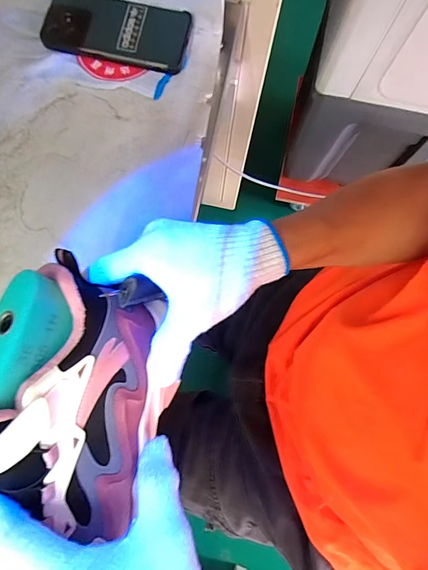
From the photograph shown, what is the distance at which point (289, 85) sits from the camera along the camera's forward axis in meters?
1.244

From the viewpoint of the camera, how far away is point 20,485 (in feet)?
0.741

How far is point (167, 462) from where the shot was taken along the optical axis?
26.5 centimetres

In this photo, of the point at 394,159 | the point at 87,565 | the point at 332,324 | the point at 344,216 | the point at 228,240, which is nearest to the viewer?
the point at 87,565

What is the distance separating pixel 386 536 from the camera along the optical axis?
280 mm

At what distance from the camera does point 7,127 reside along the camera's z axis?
1.304ft

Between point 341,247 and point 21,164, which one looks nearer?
point 341,247

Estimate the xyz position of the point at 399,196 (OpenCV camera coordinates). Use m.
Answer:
(0.171, -0.082, 0.332)

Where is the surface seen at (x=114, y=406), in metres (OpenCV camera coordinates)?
(-0.071, 0.087, 0.259)

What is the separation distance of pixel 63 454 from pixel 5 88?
40.0cm

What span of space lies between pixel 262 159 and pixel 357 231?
1.269 m

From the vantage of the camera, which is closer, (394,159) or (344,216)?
(344,216)

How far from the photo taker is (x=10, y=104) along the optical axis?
0.402m

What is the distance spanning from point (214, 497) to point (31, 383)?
35.4 cm

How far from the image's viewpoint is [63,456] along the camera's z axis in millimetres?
235

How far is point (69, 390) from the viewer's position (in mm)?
232

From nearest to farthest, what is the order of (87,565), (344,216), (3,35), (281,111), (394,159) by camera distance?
(87,565) → (344,216) → (3,35) → (394,159) → (281,111)

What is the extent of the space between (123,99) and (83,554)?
42.3 centimetres

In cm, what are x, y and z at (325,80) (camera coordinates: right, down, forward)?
(21.6, -39.6, 69.0)

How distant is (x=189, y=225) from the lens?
0.964 ft

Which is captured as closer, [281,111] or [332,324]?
[332,324]

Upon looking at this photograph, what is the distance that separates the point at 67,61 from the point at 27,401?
1.276 feet

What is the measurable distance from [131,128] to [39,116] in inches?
4.13
